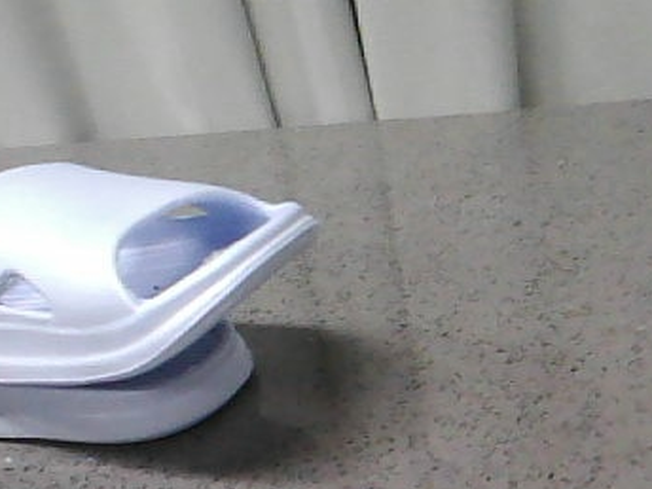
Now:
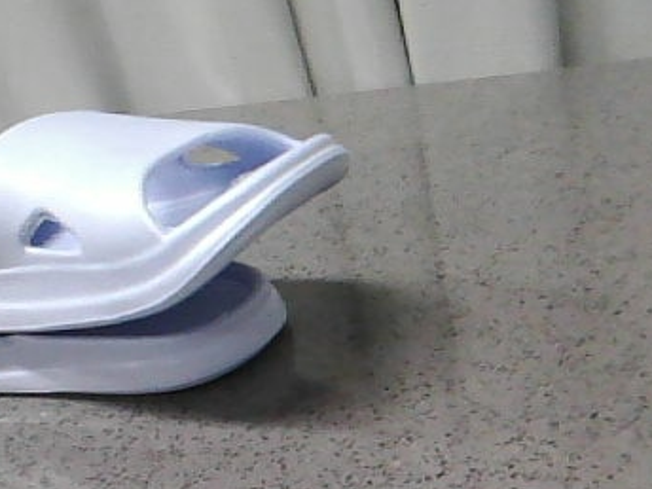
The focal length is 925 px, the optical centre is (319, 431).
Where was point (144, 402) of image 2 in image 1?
[111, 450]
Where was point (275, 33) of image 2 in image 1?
[241, 65]
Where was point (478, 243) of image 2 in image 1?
[440, 291]
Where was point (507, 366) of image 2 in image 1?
[468, 421]
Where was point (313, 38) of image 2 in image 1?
[278, 72]
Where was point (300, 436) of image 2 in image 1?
out of view
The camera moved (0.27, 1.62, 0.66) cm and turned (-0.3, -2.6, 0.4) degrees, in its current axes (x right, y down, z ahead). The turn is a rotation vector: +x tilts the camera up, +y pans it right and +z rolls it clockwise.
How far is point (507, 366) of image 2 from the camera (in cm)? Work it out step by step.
Match in image 1: (468, 421)
Lens distortion: small
Corrected for the turn = (468, 421) rotated by (0.3, 2.6, -0.4) degrees = (511, 415)
Parallax in y = 415 - 366 = 49 px
Pixels from centre = 415 - 431 = -16 px
Depth = (focal length * move down - pixels from centre * move ahead) / parallax = (925 * 1.62 - (-16) * 0.66) / 49 = (1498.5 - (-10.56)) / 49 = 1509.06 / 49 = 30.8 cm
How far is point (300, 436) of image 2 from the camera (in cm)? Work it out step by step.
Match in image 1: out of view, so can't triangulate
Estimated depth ≈ 31.3 cm
